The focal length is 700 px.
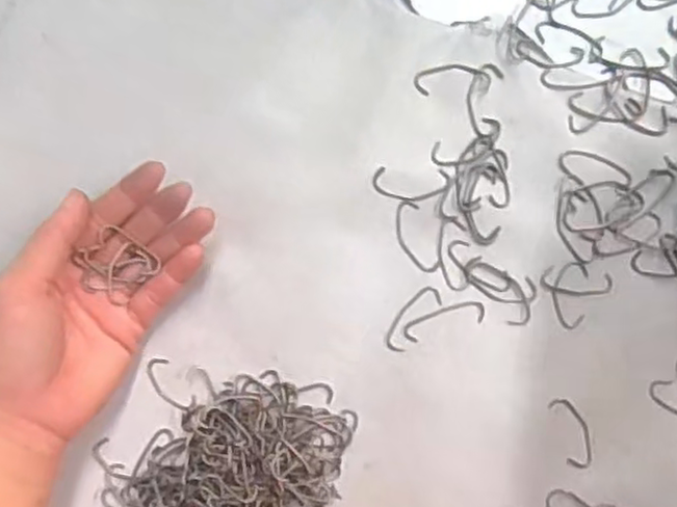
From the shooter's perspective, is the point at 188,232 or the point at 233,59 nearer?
the point at 188,232

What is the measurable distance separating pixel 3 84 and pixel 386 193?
21.4 centimetres

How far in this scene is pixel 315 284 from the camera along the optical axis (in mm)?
359

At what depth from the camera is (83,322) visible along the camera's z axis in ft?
1.118

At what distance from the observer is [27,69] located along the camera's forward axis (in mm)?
376

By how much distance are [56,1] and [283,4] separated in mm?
123

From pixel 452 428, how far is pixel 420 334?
0.050 m

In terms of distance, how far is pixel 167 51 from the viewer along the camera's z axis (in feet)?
1.247

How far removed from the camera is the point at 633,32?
36.0 cm

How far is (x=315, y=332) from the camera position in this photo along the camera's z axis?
0.357 meters

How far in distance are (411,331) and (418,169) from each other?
83 millimetres

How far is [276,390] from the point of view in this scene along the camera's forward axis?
0.353 m

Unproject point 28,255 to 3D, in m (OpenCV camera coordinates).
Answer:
(-0.137, 0.001, 0.310)

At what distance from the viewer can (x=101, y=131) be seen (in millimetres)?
376

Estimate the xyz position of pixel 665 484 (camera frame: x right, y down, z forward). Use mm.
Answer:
(158, 112, 340)

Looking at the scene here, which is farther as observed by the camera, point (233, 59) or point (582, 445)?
point (233, 59)

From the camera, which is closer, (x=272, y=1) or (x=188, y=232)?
(x=188, y=232)

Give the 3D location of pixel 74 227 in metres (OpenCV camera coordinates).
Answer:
(-0.123, -0.012, 0.326)

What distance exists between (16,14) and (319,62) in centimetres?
16.8

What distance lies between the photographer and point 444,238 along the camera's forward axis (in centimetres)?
35.7

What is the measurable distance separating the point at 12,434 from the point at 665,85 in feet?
1.147
